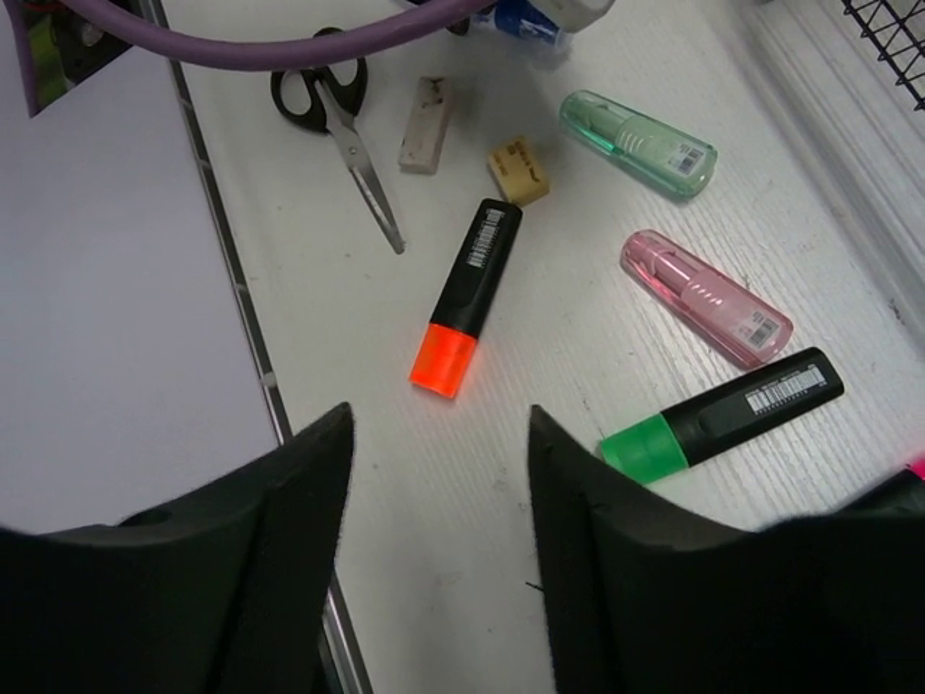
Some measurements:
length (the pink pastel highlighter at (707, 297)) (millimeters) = 85
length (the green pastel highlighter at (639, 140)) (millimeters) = 87
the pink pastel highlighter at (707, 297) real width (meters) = 0.03
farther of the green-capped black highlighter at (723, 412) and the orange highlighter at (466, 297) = orange highlighter
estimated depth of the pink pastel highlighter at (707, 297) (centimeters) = 26
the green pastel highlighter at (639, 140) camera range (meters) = 0.28
